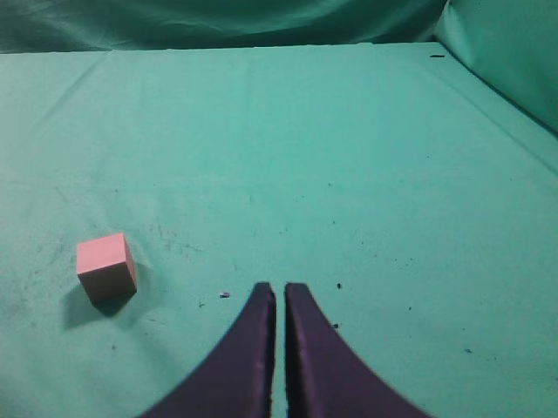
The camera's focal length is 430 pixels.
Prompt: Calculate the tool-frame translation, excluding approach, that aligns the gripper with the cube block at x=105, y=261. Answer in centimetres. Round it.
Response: 11 left and 8 down

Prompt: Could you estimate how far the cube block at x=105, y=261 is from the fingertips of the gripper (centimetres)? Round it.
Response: 19

